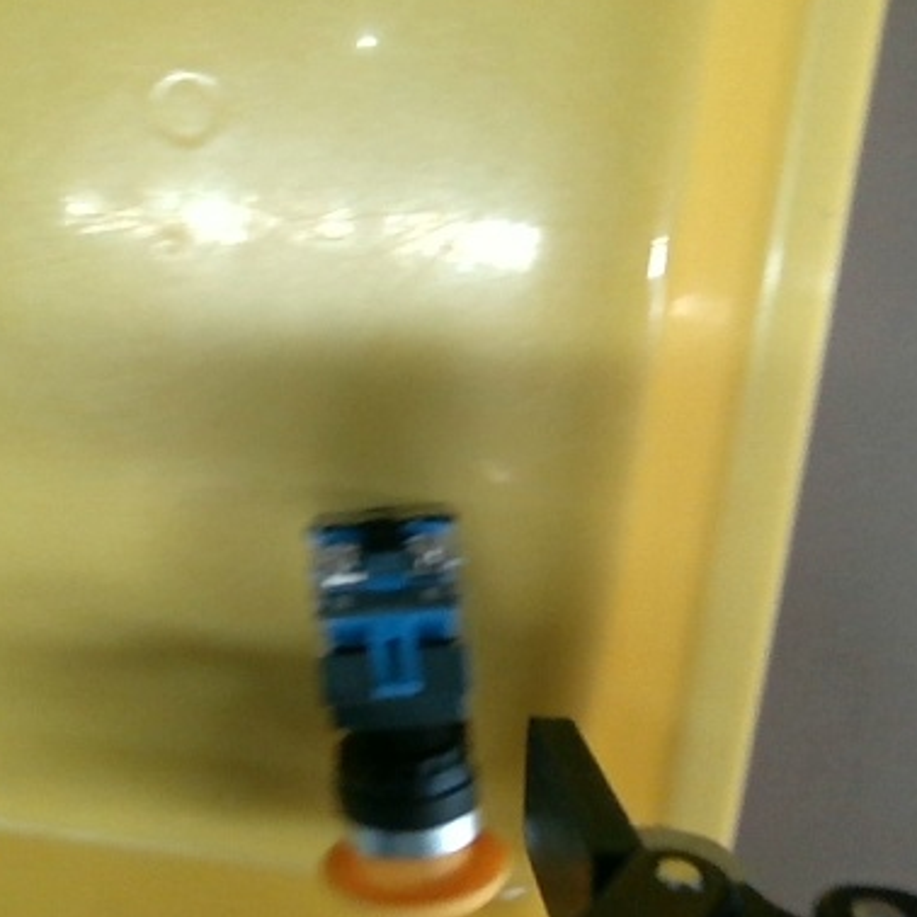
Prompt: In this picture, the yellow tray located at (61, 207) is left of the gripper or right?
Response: Left

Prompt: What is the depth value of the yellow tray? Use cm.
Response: About 20.8 cm

